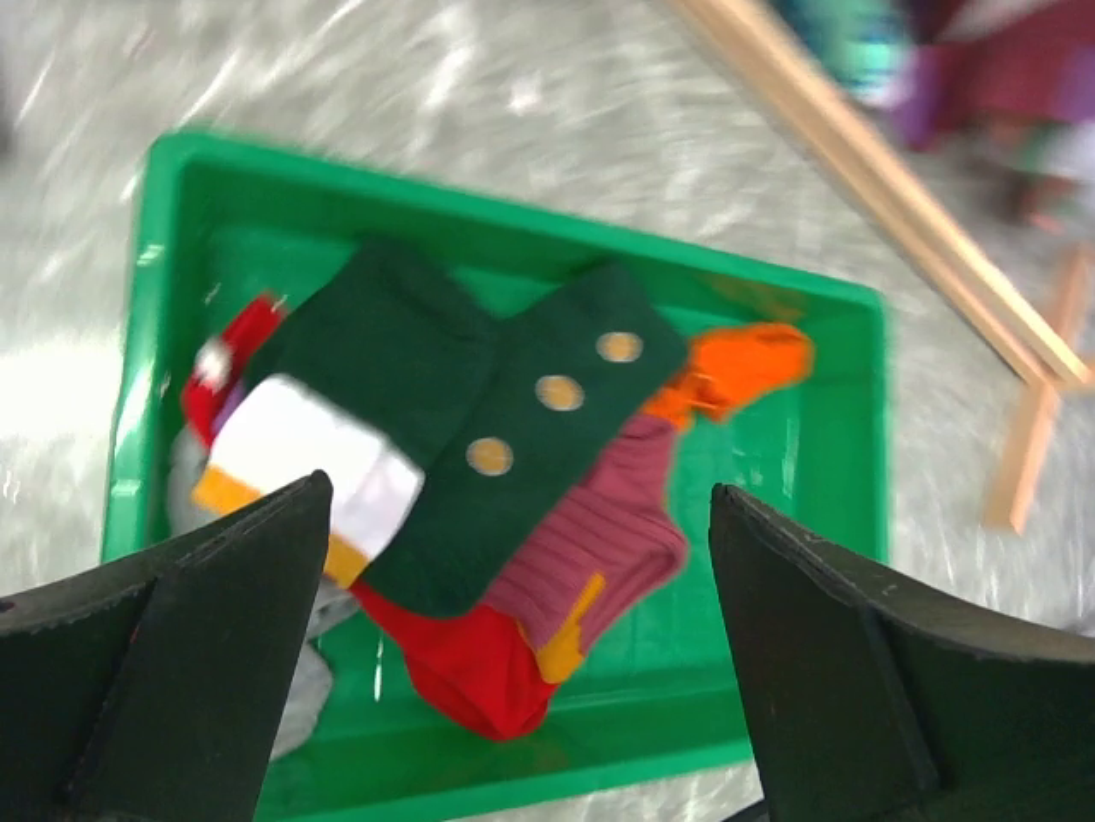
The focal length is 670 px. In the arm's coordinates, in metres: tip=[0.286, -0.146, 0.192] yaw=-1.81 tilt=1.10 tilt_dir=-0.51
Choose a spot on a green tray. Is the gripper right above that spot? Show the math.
Green tray: at (242, 218)
Spot straight below the gripper: (386, 504)
Error right in the image: about -0.059 m
Error up in the image: about 0.117 m
Image right, in the arm's axes = (cos(yaw), sin(yaw)) = (cos(-1.81), sin(-1.81)) = (-0.237, -0.972)
Image up, in the arm's axes = (-sin(yaw), cos(yaw)) = (0.972, -0.237)
Move = error right * image right + error up * image up = -0.059 * (-0.237, -0.972) + 0.117 * (0.972, -0.237) = (0.128, 0.030) m
Goal = tip + move = (0.286, -0.146) + (0.128, 0.030) = (0.414, -0.116) m
Distance to move = sqrt(0.128^2 + 0.030^2) = 0.131 m
Lined up (within 0.02 m)? 0.131 >= 0.02, so no
